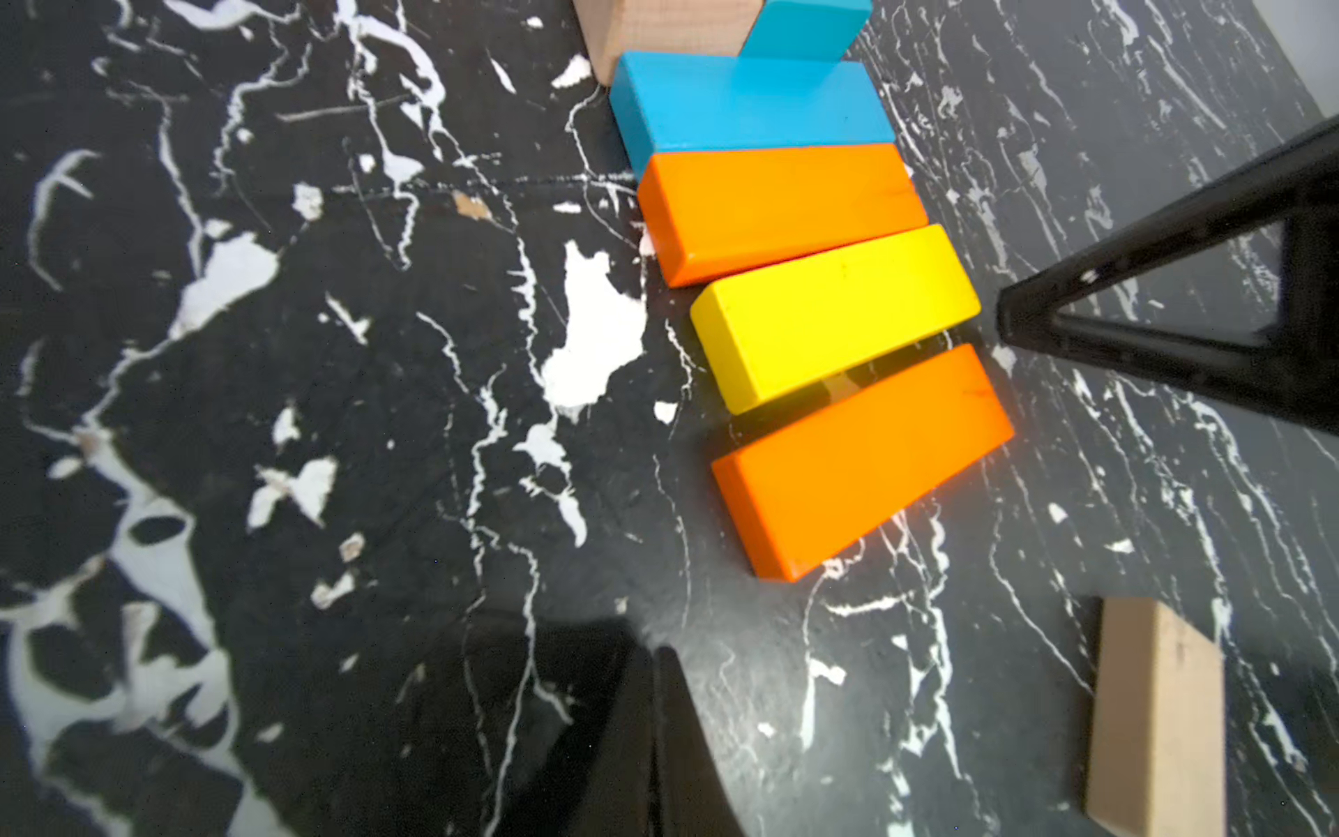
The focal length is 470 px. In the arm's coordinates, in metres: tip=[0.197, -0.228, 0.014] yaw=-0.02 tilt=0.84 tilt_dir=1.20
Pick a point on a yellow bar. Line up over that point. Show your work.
Yellow bar: at (797, 321)
Going straight down, the gripper lands at: (646, 667)
Error right in the picture ≈ 0.035 m
Error up in the picture ≈ 0.075 m
Picture right, in the arm's axes = (cos(yaw), sin(yaw)) = (cos(-0.02), sin(-0.02)) = (1.000, -0.020)
Picture up, in the arm's axes = (-sin(yaw), cos(yaw)) = (0.020, 1.000)
Move = error right × picture right + error up × picture up = 0.035 × (1.000, -0.020) + 0.075 × (0.020, 1.000) = (0.037, 0.074) m
Goal = tip + move = (0.197, -0.228) + (0.037, 0.074) = (0.234, -0.154) m
Length of the move = √(0.037² + 0.074²) = 0.083 m
Lined up to begin with (within 0.02 m)? 0.083 ≥ 0.02, so no
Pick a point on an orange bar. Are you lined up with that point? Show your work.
Orange bar: at (825, 478)
Going straight down, the gripper lands at: (646, 667)
Error right in the picture ≈ 0.038 m
Error up in the picture ≈ 0.038 m
Picture right, in the arm's axes = (cos(yaw), sin(yaw)) = (cos(-0.02), sin(-0.02)) = (1.000, -0.020)
Picture up, in the arm's axes = (-sin(yaw), cos(yaw)) = (0.020, 1.000)
Move = error right × picture right + error up × picture up = 0.038 × (1.000, -0.020) + 0.038 × (0.020, 1.000) = (0.039, 0.037) m
Goal = tip + move = (0.197, -0.228) + (0.039, 0.037) = (0.236, -0.191) m
Length of the move = √(0.039² + 0.037²) = 0.054 m
Lined up (within 0.02 m)? 0.054 ≥ 0.02, so no
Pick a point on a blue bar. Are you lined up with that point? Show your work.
Blue bar: at (690, 102)
Going straight down, the gripper lands at: (646, 667)
Error right in the picture ≈ 0.006 m
Error up in the picture ≈ 0.130 m
Picture right, in the arm's axes = (cos(yaw), sin(yaw)) = (cos(-0.02), sin(-0.02)) = (1.000, -0.020)
Picture up, in the arm's axes = (-sin(yaw), cos(yaw)) = (0.020, 1.000)
Move = error right × picture right + error up × picture up = 0.006 × (1.000, -0.020) + 0.130 × (0.020, 1.000) = (0.009, 0.130) m
Goal = tip + move = (0.197, -0.228) + (0.009, 0.130) = (0.206, -0.098) m
Length of the move = √(0.009² + 0.130²) = 0.130 m
Lined up (within 0.02 m)? 0.130 ≥ 0.02, so no
